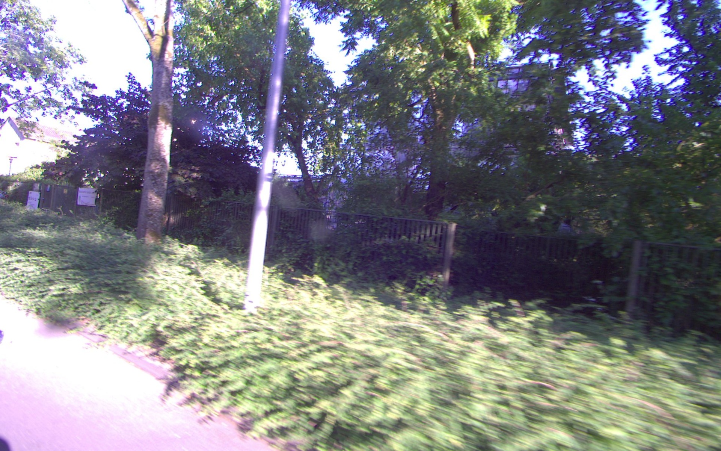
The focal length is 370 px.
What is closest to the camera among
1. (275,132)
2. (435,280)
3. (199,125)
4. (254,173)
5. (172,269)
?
(275,132)

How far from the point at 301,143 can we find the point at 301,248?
6052 millimetres

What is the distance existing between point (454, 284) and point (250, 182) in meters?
10.8

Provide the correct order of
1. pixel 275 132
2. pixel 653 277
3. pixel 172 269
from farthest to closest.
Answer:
pixel 653 277, pixel 172 269, pixel 275 132

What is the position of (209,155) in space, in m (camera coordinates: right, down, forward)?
(-6.37, -3.23, 15.46)

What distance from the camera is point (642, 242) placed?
19.8 feet

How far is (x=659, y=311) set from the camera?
227 inches

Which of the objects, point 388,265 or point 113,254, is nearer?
point 113,254

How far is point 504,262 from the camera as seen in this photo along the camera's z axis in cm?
902

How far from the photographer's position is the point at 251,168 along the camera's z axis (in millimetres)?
13291

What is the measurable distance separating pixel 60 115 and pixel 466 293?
2343 cm

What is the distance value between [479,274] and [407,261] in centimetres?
224

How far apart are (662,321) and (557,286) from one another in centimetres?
250

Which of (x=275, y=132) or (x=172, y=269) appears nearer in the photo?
(x=275, y=132)

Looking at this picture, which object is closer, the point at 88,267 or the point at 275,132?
the point at 275,132

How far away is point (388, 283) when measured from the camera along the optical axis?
8.37 m

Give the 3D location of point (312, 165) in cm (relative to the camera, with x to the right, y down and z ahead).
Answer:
(-200, -274, 1505)

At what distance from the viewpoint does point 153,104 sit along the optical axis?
6590mm

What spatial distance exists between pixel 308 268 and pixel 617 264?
711 cm

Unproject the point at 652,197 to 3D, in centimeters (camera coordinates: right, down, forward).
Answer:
(511, -64, 651)

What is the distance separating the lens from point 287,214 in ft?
34.3

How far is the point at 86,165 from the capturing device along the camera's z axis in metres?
13.1

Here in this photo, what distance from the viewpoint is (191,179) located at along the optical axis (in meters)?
12.2
